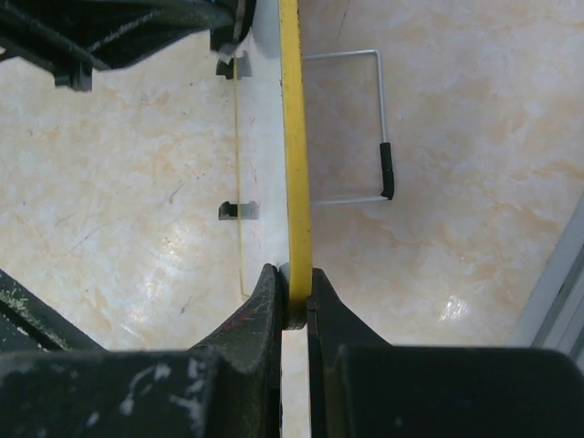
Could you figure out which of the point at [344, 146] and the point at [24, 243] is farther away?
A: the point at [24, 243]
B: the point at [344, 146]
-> A
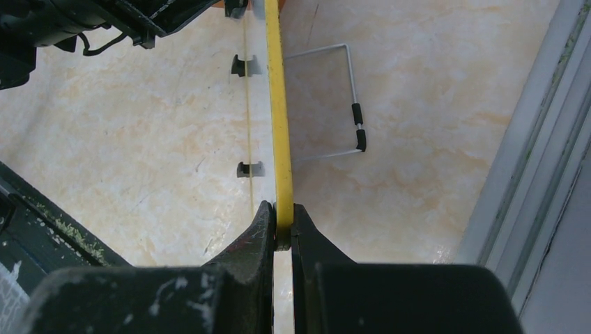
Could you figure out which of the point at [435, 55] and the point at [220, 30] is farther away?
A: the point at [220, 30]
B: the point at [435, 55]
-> A
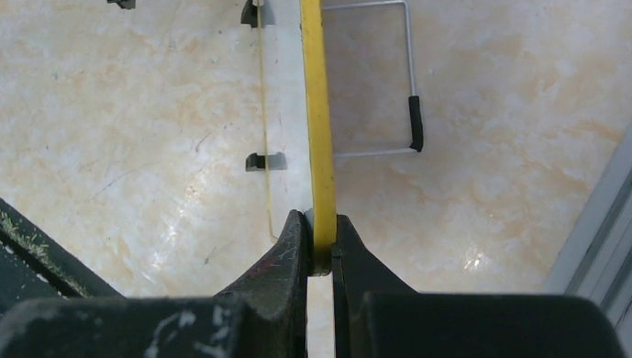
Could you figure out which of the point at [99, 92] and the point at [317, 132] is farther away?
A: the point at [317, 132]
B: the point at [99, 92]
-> B
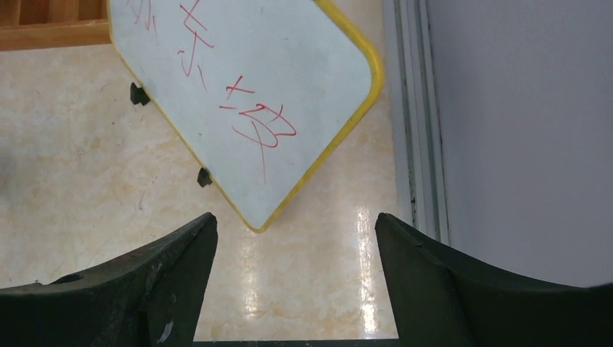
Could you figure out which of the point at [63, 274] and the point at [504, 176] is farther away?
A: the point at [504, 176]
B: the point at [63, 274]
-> B
